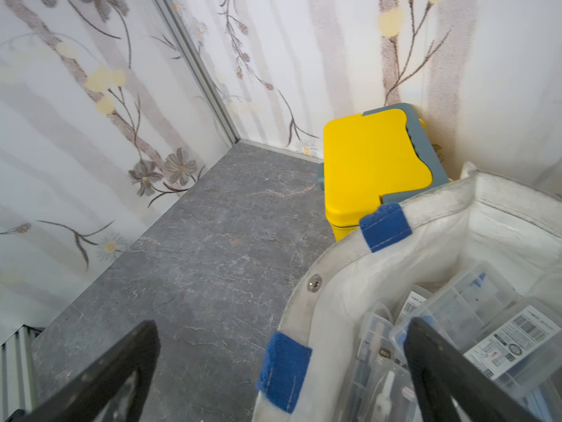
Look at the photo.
(1) Looking at this photo, what's the depth of the canvas bag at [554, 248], in cm? No need to be exact. Format: JSON
Solution: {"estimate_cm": 18}
(2) Whether the canvas bag is to the gripper's right. Format: JSON
Solution: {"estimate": true}
